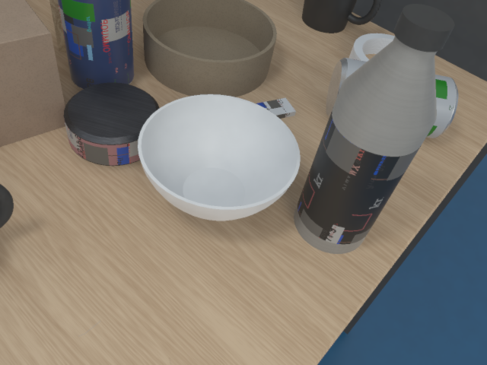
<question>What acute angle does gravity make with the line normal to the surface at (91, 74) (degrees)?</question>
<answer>90 deg</answer>
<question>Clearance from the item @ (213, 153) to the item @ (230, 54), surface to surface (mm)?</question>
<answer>69 mm</answer>
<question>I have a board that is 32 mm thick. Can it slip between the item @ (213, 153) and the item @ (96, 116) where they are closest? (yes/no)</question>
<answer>No</answer>
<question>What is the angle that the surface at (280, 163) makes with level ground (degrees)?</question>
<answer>61 deg</answer>
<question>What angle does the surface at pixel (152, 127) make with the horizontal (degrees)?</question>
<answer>76 deg</answer>
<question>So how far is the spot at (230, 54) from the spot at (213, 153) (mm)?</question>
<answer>185 mm</answer>
